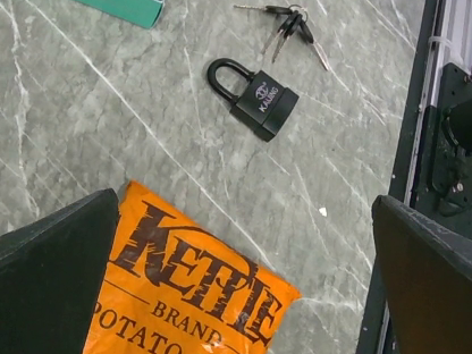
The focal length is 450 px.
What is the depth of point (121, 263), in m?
0.32
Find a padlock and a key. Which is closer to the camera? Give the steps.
Padlock: pixel (264, 106), depth ≈ 41.7 cm
Key: pixel (304, 32), depth ≈ 49.0 cm
Comparison: 41.7 < 49.0
Closer: padlock
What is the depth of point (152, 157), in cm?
37.9
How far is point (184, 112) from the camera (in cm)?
40.6
